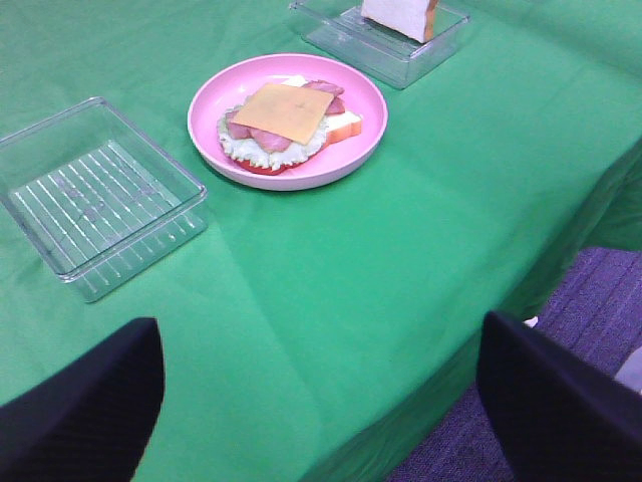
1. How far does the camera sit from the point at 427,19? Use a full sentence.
The distance between the lens and the point at 427,19 is 64.0 centimeters.
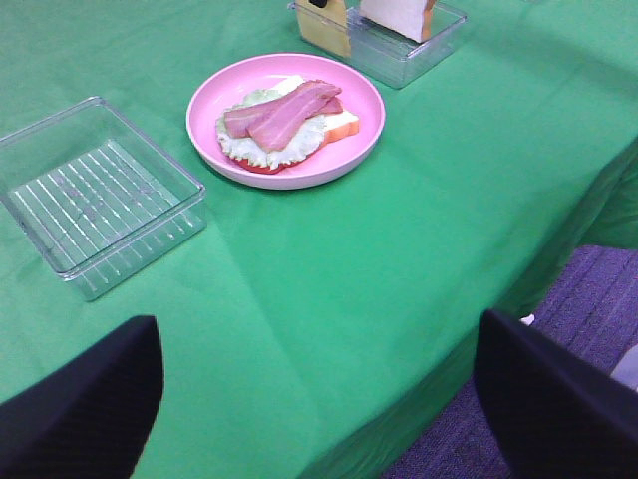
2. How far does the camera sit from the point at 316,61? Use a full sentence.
The distance between the lens and the point at 316,61 is 58.6 centimeters.
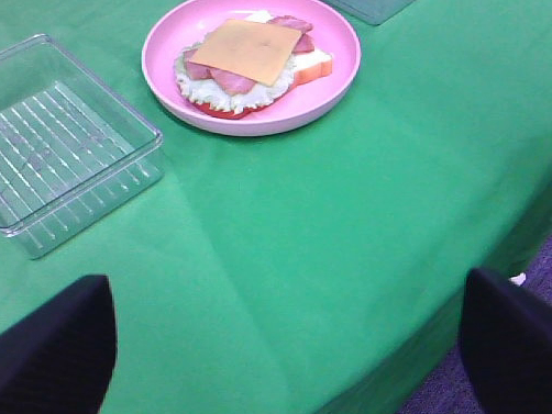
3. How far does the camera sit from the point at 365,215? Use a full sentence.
The distance between the lens and the point at 365,215 is 43.7 centimeters.
